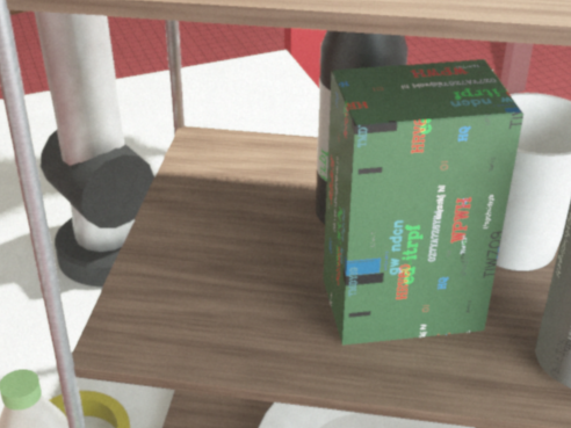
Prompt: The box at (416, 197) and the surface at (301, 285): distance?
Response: 14.1 cm.

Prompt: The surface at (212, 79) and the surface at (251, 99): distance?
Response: 8.7 cm.

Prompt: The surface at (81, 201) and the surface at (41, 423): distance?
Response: 31.9 cm.

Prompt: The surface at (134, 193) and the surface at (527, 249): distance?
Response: 48.5 cm.

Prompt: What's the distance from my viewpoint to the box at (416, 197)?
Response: 54.5 cm.

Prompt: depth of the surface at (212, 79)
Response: 144.7 cm.

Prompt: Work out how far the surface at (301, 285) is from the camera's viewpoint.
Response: 65.5 cm.

